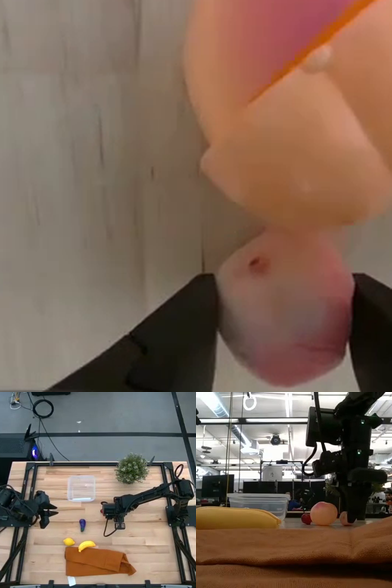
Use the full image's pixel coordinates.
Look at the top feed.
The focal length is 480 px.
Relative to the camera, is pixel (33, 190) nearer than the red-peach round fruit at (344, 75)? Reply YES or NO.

NO

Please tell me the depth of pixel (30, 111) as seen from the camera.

approximately 10.9 centimeters

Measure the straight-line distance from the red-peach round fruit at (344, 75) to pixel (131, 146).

approximately 5.8 centimeters

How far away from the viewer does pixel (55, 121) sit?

approximately 10.9 centimeters

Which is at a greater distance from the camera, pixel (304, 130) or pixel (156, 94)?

pixel (156, 94)

